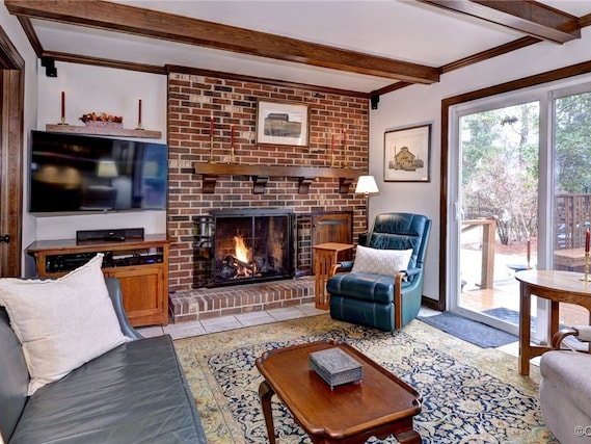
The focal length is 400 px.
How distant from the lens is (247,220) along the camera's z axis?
173 inches

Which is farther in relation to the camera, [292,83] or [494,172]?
[292,83]

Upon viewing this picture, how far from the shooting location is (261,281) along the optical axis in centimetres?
444

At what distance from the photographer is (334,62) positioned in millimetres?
3463

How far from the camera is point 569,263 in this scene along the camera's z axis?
2957 mm

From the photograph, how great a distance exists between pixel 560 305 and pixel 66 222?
4.25 meters

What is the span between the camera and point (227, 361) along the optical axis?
283 centimetres

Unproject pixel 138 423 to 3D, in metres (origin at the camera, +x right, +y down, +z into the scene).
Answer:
(-0.54, 0.70, 1.39)

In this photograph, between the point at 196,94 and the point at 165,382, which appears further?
the point at 196,94

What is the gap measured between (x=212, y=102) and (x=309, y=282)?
2.20m

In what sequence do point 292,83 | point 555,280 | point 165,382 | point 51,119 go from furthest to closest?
point 292,83
point 51,119
point 555,280
point 165,382

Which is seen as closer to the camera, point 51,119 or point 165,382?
point 165,382

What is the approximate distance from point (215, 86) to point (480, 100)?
8.56 feet

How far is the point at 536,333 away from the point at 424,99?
2531 millimetres

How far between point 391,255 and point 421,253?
32cm

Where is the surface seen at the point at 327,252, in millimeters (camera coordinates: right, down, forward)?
(327, 303, 3986)

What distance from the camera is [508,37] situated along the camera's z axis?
3163 mm

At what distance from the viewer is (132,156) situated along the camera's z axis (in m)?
3.67

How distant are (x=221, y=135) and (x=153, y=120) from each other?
69 centimetres

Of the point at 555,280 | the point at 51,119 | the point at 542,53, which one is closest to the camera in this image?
the point at 555,280

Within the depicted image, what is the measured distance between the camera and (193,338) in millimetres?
3291

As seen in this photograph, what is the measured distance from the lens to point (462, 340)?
319 centimetres

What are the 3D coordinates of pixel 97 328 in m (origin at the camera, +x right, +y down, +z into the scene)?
(-0.93, 0.50, 1.88)
